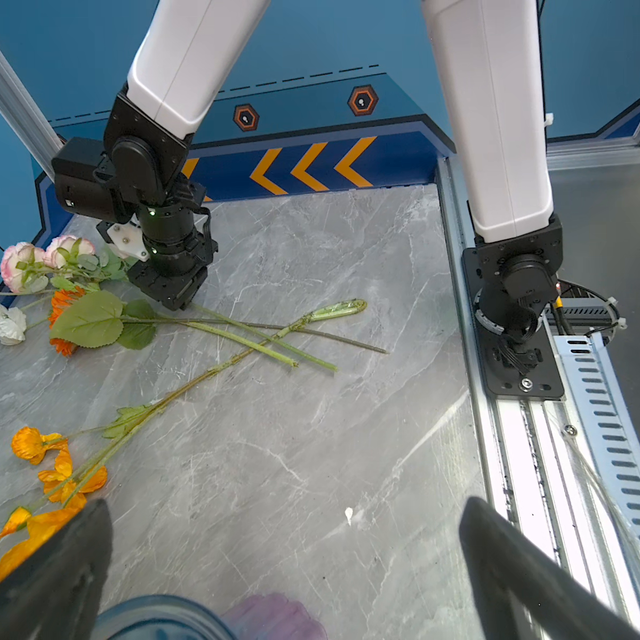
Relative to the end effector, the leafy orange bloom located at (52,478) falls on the left.
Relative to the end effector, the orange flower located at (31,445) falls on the left.
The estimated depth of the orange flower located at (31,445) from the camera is 408 millimetres.
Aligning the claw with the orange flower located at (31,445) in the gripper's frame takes 287 millimetres to the left and 221 millimetres down.
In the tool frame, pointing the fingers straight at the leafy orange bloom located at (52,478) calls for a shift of 248 millimetres to the left and 234 millimetres down.
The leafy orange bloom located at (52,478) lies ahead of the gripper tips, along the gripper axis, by 212 millimetres.
